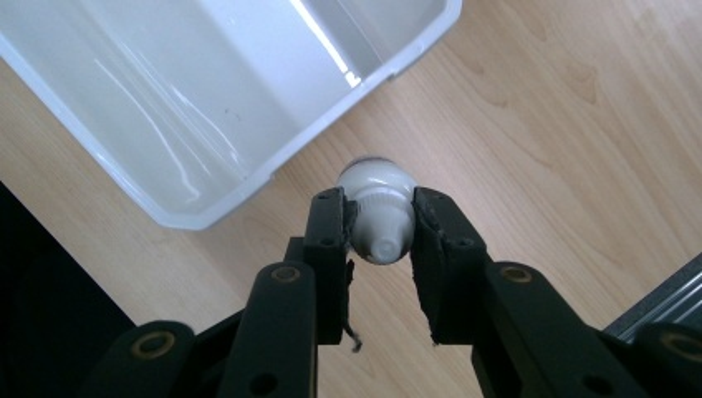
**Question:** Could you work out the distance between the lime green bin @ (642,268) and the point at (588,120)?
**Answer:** no lime green bin in view

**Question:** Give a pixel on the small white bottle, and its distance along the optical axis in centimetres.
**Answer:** (378,213), 9.8 cm

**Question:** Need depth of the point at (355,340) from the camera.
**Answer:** 28.6 cm

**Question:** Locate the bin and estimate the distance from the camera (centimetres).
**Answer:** (191,92), 27.5 cm

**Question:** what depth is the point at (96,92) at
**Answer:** 26.9 cm

